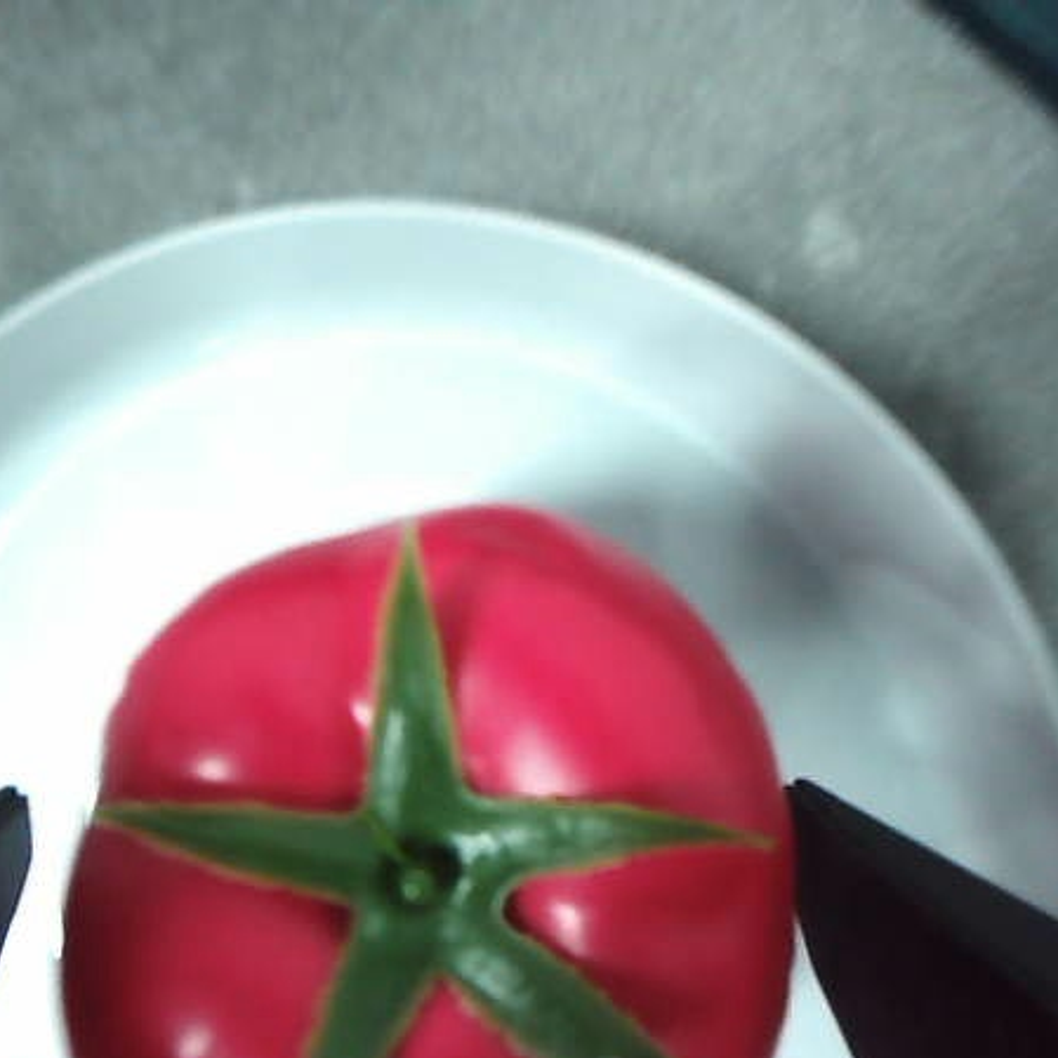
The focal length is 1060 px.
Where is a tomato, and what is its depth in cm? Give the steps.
Location: (437, 858)
Endpoints: (102, 818), (785, 818)
Apparent span = 785 - 102 = 683 px
True span: about 6.2 cm
Distance from the camera = focal length * true span / apparent span = 1060 * 6.2 / 683 = 9.6 cm
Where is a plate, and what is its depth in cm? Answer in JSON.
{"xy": [248, 387], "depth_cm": 16.2}
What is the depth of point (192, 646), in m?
0.103
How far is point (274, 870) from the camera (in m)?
0.089
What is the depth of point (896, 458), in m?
0.135
